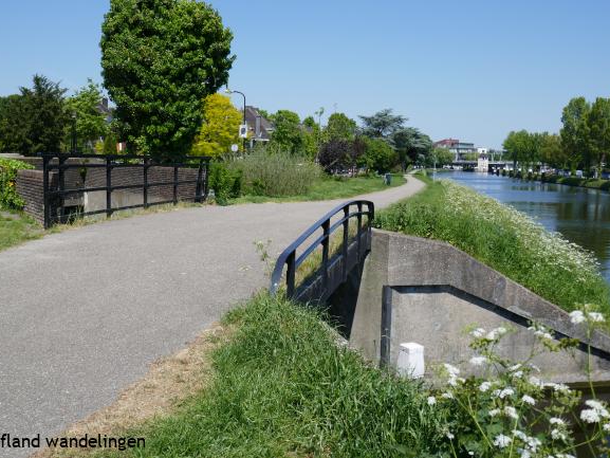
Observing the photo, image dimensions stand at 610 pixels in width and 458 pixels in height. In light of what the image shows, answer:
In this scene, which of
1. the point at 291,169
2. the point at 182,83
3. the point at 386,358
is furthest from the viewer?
the point at 182,83

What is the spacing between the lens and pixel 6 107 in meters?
51.8

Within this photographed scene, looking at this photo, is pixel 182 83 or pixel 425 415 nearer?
pixel 425 415

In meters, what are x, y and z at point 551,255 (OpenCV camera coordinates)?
(5.54, 0.59, 14.55)

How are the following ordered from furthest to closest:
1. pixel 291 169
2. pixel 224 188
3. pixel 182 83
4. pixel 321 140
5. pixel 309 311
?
pixel 321 140 → pixel 182 83 → pixel 291 169 → pixel 224 188 → pixel 309 311

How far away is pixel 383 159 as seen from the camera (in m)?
63.3

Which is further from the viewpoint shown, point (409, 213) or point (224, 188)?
point (224, 188)

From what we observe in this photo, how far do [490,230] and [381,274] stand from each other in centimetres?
461

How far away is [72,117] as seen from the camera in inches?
1831

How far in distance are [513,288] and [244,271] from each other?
15.7 ft

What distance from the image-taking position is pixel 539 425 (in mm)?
9045

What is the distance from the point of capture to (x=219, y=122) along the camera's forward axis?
54971 millimetres

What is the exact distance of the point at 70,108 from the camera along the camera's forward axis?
52.3 meters

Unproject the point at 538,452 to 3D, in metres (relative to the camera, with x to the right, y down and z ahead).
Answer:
(1.29, 1.23, 3.56)

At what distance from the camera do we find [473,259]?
10.4m

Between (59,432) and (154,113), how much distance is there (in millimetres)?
27634

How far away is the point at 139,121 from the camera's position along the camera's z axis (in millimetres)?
31233

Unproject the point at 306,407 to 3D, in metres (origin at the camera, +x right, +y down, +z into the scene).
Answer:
(0.01, 1.28, 4.63)

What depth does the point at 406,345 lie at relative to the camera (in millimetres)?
7571

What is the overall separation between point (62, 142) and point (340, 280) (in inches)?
1808

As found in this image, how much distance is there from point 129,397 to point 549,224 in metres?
29.9

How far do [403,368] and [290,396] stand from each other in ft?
7.93

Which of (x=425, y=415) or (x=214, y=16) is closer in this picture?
(x=425, y=415)
